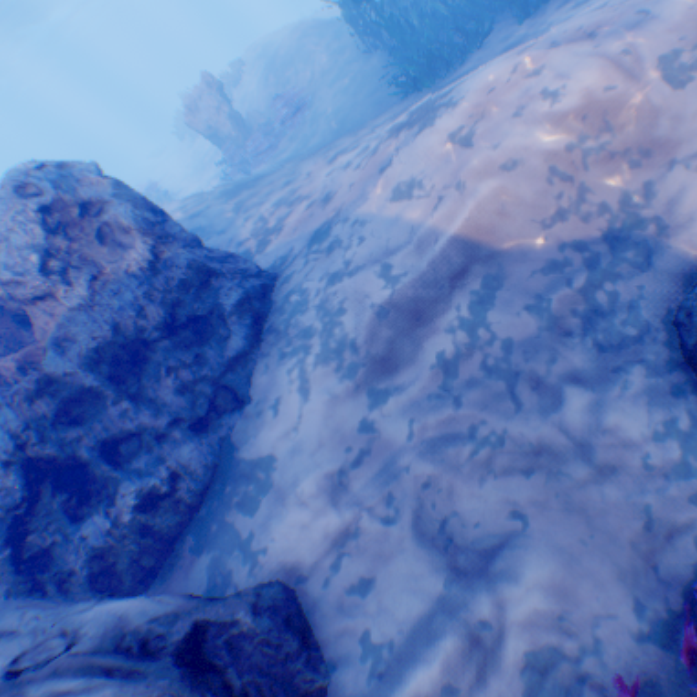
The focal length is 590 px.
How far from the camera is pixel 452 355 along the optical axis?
5.24 metres

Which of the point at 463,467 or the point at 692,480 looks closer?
the point at 692,480

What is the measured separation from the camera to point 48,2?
150 ft

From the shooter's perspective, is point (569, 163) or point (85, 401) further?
point (85, 401)

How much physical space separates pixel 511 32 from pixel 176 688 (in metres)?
11.1

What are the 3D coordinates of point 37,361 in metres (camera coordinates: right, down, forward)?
(-3.35, 0.09, 7.04)

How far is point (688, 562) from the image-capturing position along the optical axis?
384 centimetres

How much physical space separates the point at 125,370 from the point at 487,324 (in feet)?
12.5

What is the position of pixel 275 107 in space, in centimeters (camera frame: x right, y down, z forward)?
(-224, -767, 1835)

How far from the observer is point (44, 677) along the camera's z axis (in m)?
4.04

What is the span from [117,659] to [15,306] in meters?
4.46

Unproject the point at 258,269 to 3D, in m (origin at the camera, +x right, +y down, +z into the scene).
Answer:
(-1.08, -1.02, 7.53)

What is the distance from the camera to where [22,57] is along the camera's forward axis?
5506cm

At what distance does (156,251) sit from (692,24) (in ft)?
20.3

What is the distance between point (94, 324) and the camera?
6425mm

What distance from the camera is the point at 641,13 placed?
226 inches

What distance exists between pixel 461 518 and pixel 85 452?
12.0 ft

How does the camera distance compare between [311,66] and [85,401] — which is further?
[311,66]

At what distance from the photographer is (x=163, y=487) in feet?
19.4

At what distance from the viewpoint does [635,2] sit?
590 cm

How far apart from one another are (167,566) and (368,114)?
10.4 m

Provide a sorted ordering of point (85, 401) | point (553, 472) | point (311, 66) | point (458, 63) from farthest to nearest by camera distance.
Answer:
1. point (311, 66)
2. point (458, 63)
3. point (85, 401)
4. point (553, 472)

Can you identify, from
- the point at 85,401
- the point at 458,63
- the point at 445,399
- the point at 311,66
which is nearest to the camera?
the point at 445,399
